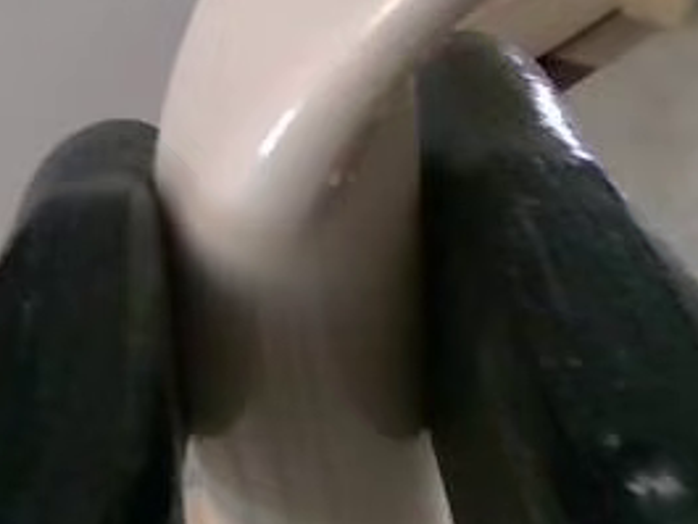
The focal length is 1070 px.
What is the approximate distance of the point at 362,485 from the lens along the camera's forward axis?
0.297 ft

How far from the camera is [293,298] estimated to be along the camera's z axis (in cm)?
7.3

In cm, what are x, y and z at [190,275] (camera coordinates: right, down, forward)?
(-1.1, 0.1, 7.4)

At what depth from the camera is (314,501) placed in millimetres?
91

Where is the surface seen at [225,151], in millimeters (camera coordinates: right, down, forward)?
(-8, -7, 67)

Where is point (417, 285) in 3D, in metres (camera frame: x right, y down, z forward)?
(0.005, 0.002, 0.076)

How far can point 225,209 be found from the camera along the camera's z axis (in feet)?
0.22

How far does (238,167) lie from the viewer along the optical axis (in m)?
0.07

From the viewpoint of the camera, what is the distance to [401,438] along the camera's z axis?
8.8 cm

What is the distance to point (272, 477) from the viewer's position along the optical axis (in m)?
0.09

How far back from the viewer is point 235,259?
0.07 meters

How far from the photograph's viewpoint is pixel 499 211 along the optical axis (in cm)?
6.7
